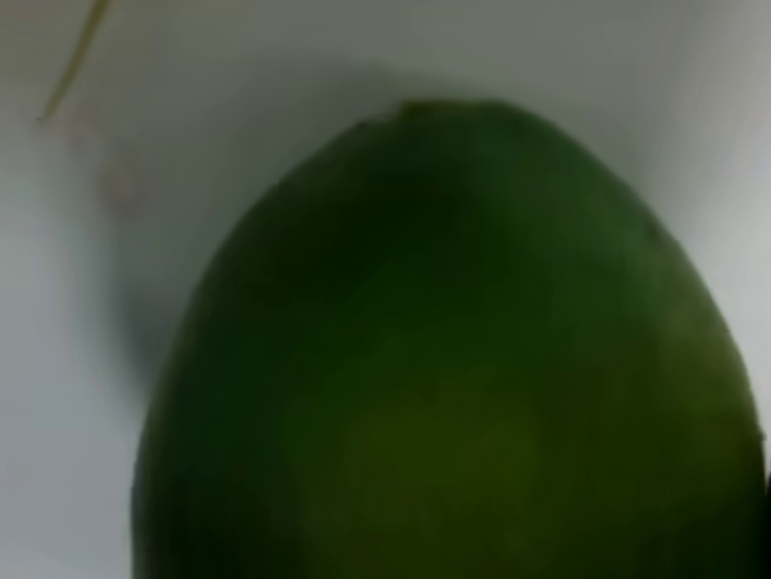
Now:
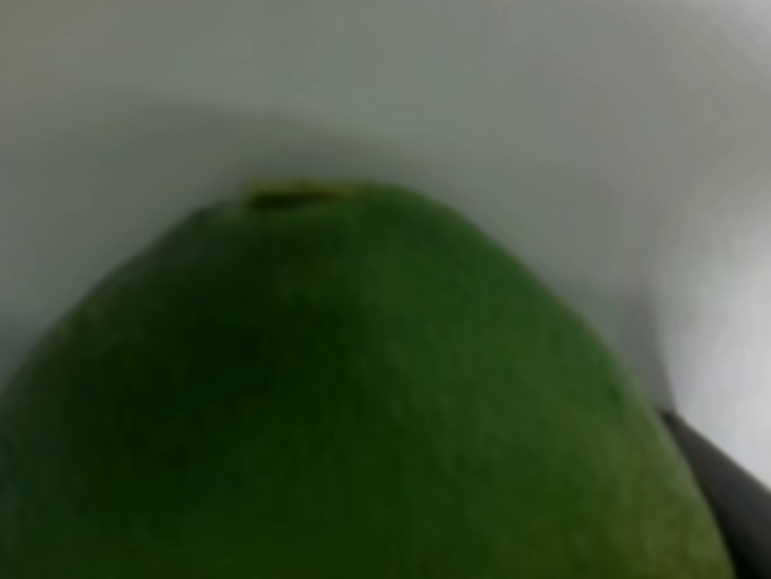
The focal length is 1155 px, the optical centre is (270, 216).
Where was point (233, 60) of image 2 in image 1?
[352, 35]
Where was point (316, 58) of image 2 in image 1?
[413, 33]
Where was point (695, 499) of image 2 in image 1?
on the gripper
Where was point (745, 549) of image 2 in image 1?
on the gripper
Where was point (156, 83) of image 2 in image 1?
[294, 53]
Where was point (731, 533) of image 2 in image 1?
on the gripper
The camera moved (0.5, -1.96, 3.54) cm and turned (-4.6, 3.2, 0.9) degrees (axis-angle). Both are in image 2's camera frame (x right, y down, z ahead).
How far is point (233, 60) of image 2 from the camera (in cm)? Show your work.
In image 1: (352, 35)
Lens distortion: small
With the camera's turn undone = (352, 35) rotated by (4.6, -3.2, -0.9) degrees = (284, -62)
Shift in y = -62 - 60 = -122 px
Pixels from centre = -62 - 216 = -278 px
Depth = (focal length × move down - pixels from centre × move ahead) / shift = (1155 × (-1.96) - (-278) × 3.54) / (-122) = (-2263.8 - (-984.12)) / (-122) = -1279.68 / (-122) = 10.5 cm
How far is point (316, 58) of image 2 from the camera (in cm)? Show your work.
In image 1: (413, 33)
Lens distortion: small
With the camera's turn undone = (413, 33) rotated by (4.6, -3.2, -0.9) degrees = (346, -64)
Shift in y = -64 - 58 = -122 px
Pixels from centre = -64 - 216 = -280 px
Depth = (focal length × move down - pixels from centre × move ahead) / shift = (1155 × (-1.96) - (-280) × 3.54) / (-122) = (-2263.8 - (-991.2)) / (-122) = -1272.6 / (-122) = 10.4 cm
